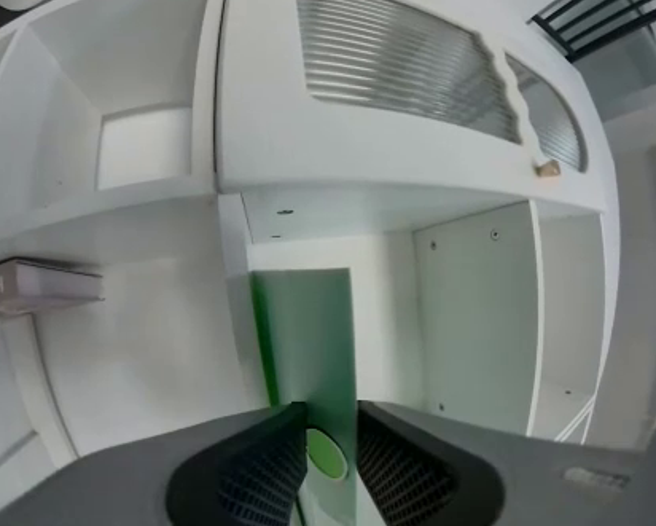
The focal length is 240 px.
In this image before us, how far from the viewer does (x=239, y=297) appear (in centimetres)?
14.8

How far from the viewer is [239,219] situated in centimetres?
14.8

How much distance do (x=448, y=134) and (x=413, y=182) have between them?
2.50 inches

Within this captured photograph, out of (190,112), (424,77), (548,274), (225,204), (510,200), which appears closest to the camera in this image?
(225,204)

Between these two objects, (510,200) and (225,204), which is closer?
(225,204)

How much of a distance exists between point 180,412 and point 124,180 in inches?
15.96

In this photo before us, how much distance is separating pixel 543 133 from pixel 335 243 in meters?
0.367

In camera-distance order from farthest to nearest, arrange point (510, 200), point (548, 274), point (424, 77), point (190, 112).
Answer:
1. point (548, 274)
2. point (190, 112)
3. point (510, 200)
4. point (424, 77)

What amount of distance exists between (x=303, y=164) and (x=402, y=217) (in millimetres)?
195

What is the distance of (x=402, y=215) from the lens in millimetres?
294

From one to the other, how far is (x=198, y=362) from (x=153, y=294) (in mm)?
132

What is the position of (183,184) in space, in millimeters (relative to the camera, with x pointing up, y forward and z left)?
(51, 139, 91)

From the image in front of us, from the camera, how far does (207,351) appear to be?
35.5 cm

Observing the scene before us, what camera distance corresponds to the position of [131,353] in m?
0.319

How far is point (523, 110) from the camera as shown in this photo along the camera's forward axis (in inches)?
8.77

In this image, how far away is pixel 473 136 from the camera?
189 millimetres

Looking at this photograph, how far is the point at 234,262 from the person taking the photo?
146 mm

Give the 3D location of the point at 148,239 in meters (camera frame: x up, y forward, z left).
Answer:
(0.042, 0.341, 0.287)

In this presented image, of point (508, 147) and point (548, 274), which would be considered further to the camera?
point (548, 274)

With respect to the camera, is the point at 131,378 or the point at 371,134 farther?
the point at 131,378

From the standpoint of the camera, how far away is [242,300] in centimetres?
14.9

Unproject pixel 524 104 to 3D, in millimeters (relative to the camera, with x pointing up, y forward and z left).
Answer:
(209, 226, -245)

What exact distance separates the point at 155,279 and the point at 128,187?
0.885 ft
